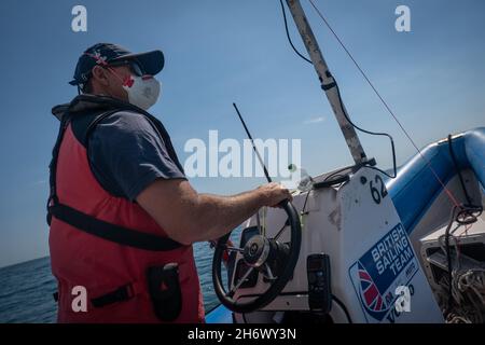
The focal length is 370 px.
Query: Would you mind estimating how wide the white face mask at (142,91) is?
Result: roughly 4.7in
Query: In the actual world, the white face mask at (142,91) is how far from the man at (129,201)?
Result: roughly 17.5in
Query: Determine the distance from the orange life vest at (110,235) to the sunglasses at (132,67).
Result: roughly 22.8in
